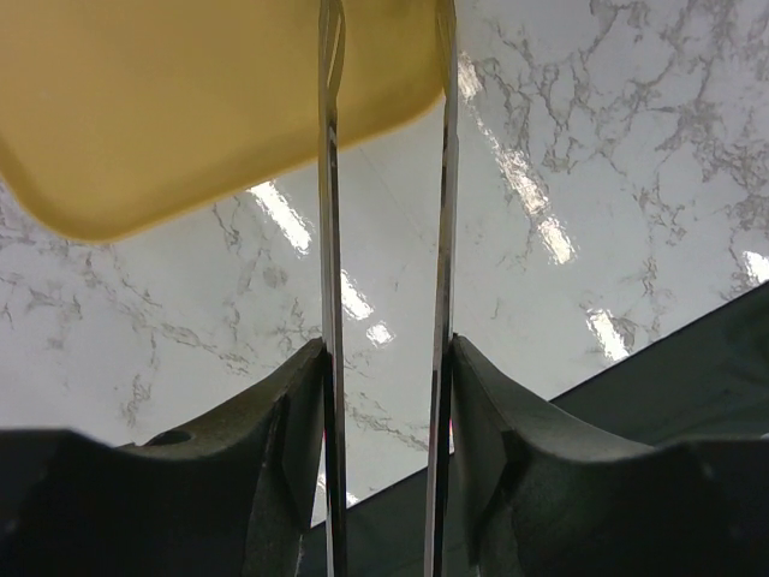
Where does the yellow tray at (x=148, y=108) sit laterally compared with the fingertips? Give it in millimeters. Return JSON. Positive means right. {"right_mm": -112}
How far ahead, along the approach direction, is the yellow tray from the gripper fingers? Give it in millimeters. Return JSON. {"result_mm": 125}
